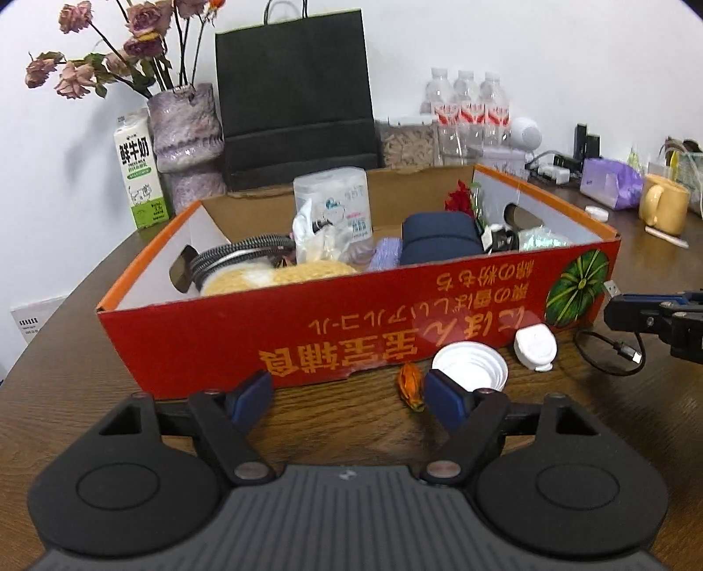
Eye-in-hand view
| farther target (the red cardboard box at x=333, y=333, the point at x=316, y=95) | the point at x=316, y=95 |
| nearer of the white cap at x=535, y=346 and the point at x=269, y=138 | the white cap at x=535, y=346 |
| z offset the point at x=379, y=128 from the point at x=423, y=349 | 335 mm |
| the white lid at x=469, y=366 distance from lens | 168 mm |
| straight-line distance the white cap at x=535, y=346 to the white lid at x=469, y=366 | 50 mm |
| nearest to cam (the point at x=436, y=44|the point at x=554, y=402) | the point at x=554, y=402 |
